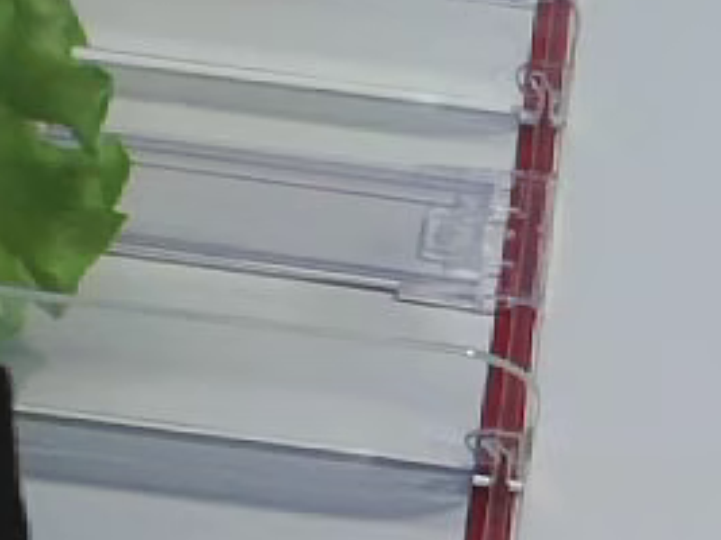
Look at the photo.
| farther object (the spot at <422, 500> | the spot at <374, 49>) | spot at <374, 49> |
| measured depth of the spot at <511, 230> (centimetres) | 33.7 |
| est. distance the spot at <171, 525> to the spot at <422, 500> (centimetres) | 5.5 |
| larger camera distance the spot at <522, 368> or the spot at <382, 74> | spot at <382, 74> |
| the spot at <522, 368>–the spot at <298, 508> distance (centimetres) | 6.2 |
| the spot at <298, 508> z distance from camera (centimetres) | 30.1 |
| distance the spot at <374, 49> to the spot at <382, 74> (centimetres) | 0.9 |
